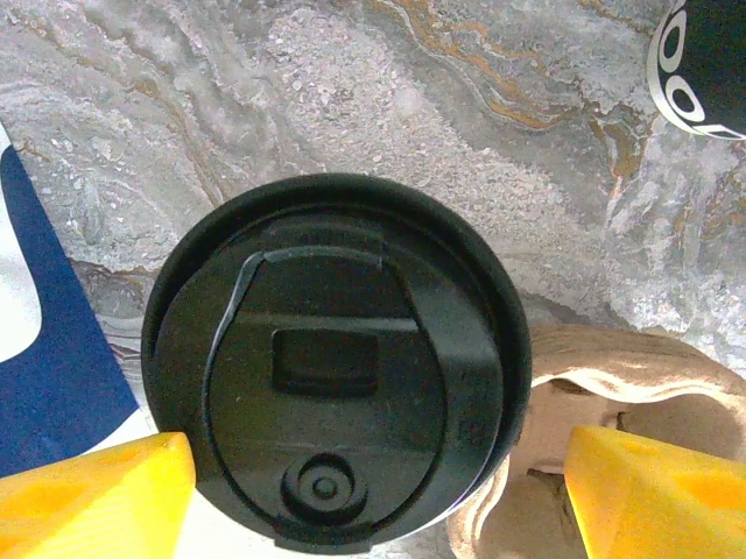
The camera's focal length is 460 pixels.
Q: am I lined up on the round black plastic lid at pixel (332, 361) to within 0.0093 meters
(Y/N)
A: N
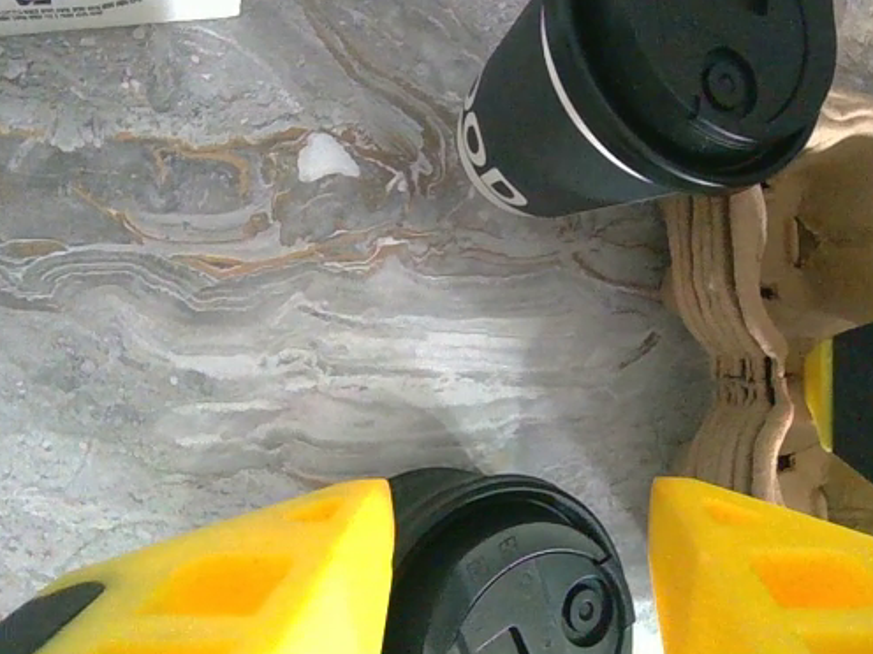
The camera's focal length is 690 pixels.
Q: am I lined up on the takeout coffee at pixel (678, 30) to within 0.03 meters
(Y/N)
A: N
